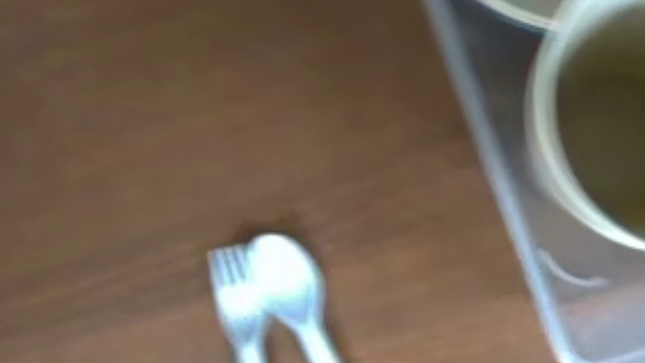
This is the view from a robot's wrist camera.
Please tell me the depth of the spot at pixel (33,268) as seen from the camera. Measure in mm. 443 mm.
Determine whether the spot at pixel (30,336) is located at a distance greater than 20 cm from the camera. Yes.
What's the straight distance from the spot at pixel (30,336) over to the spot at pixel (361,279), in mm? 199 mm.
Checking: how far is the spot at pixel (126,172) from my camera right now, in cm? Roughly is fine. 43 cm.
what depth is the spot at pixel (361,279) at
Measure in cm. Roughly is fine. 42 cm.
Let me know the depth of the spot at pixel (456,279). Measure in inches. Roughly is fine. 16 in.
